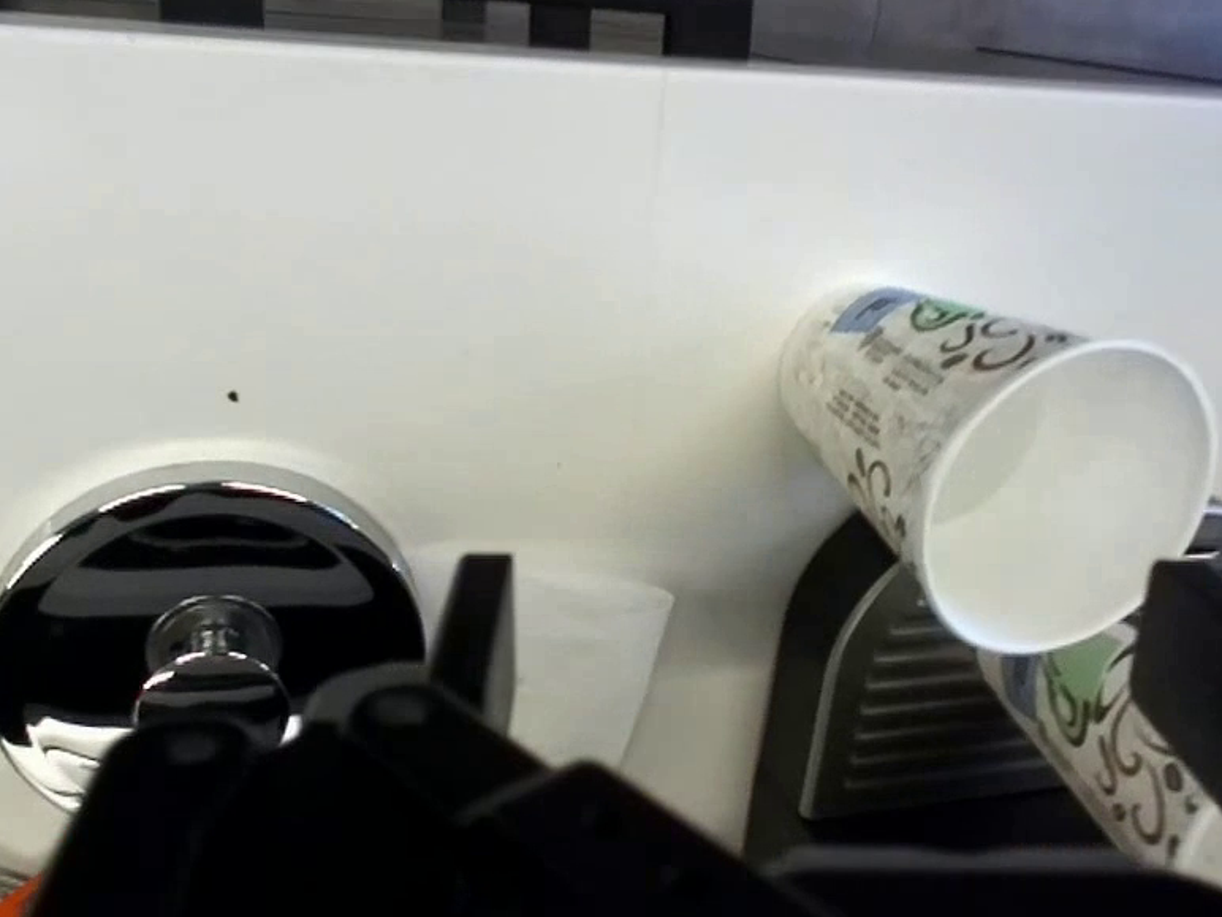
Q1. Imagine someone sliding the cup over to the round chrome lid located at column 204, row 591. Right or left, in the image?
A1. left

Q2. Is the cup wider than a width of 2 inches?
A2. Yes

Q3. If someone slid the round chrome lid over to the cup, would it travel up or down in the frame?
A3. up

